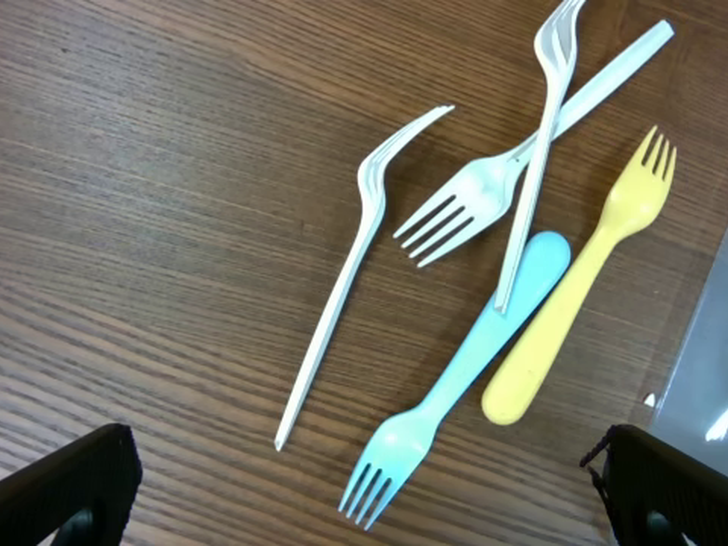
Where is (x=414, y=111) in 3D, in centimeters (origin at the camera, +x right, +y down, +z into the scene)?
(2.3, -7.4, 22.4)

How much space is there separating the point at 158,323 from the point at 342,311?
0.08 meters

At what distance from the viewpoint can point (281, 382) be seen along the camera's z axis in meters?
0.22

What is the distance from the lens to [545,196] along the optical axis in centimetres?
23.0

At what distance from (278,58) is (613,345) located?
0.21 m

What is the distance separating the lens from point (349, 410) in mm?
225

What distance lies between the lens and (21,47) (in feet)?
0.69

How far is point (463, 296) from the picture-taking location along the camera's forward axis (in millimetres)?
228

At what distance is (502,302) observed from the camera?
0.22 metres

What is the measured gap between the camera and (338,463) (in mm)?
225

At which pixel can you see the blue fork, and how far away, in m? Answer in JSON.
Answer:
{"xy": [472, 364], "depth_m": 0.221}

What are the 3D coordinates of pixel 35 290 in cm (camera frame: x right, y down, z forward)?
(-14.1, 0.8, 21.2)

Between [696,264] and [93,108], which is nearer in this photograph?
[93,108]

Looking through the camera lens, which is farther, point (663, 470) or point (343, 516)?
point (343, 516)

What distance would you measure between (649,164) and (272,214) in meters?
0.18

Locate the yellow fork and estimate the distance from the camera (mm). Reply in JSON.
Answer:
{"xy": [580, 288], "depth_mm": 228}

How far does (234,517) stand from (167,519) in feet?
0.10

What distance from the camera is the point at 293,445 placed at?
223 mm
